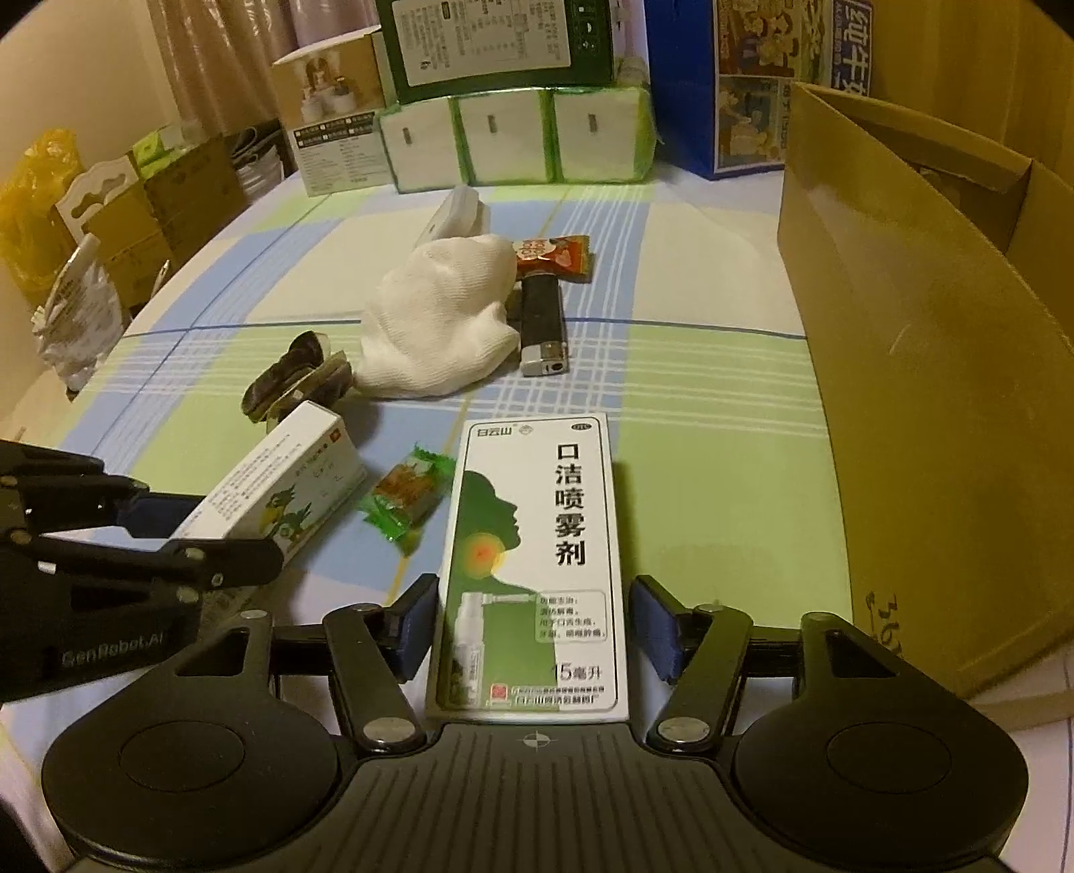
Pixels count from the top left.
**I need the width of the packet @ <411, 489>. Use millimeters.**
That'd be about 25 mm.

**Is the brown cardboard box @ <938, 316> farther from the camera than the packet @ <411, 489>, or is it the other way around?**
The more distant is the packet.

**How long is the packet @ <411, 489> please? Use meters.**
Probably 0.042 m.

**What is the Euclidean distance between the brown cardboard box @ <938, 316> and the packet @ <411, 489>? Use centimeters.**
approx 19.6 cm

